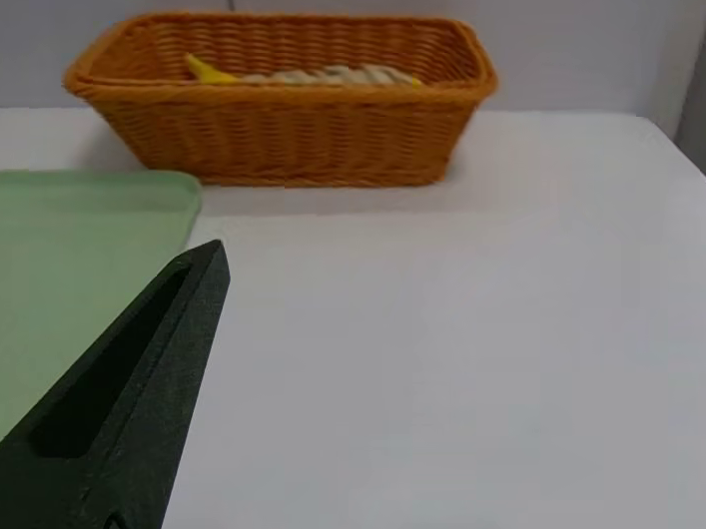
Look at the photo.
how long is the orange basket
[A] 254 mm
[B] 38 mm
[C] 134 mm
[D] 71 mm
=> [A]
